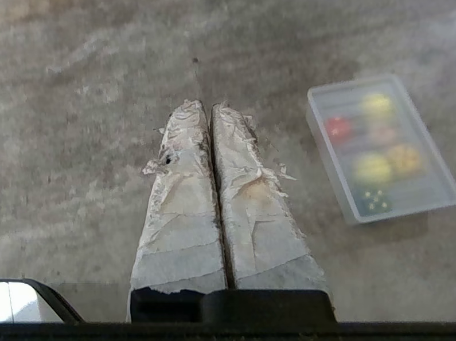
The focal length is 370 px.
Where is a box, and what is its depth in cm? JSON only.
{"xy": [326, 158], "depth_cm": 70.8}
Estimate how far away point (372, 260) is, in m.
0.647
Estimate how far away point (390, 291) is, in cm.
62.4
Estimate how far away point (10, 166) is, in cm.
79.5
